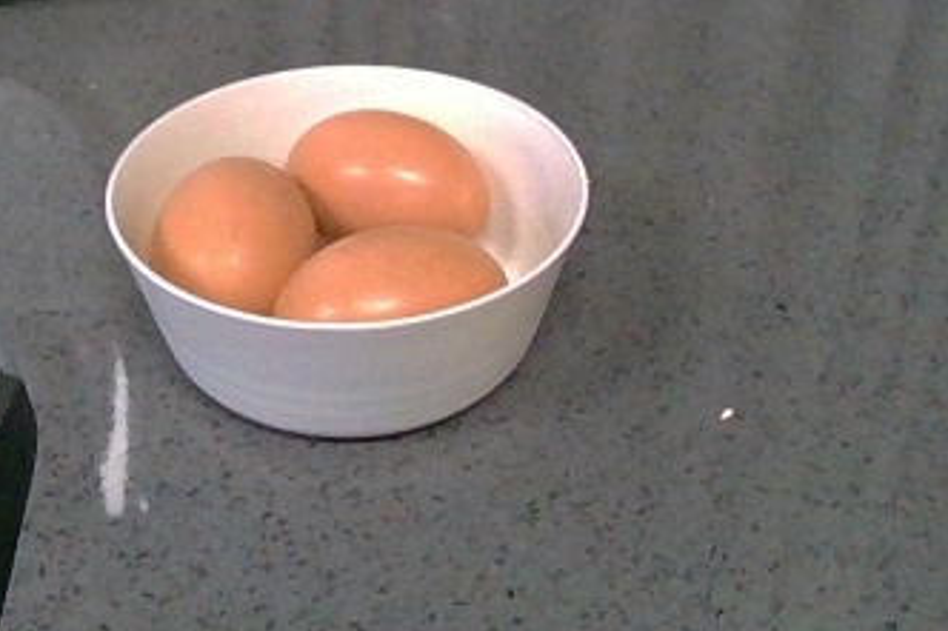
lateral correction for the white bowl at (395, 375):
left 0.6 centimeters
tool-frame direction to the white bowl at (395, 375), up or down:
down
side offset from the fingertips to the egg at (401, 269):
left 0.4 centimeters
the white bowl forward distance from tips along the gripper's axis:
10.9 centimeters
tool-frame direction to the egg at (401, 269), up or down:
down
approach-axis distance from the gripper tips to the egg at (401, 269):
12.9 centimeters
